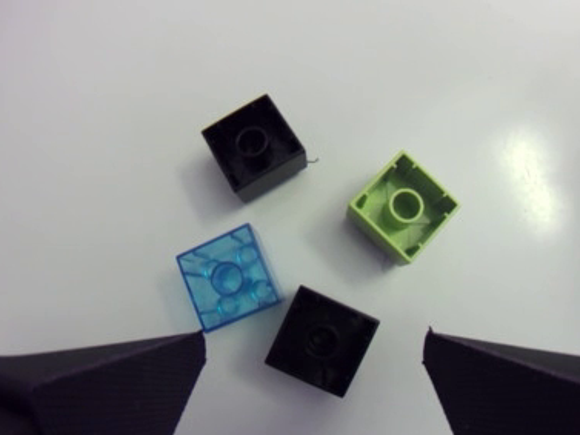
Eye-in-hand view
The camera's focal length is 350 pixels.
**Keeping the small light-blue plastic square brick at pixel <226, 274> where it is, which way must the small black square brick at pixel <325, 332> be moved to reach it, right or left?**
left

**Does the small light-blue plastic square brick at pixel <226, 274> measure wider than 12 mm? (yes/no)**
yes

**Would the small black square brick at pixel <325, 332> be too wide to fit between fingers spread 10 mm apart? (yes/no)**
yes

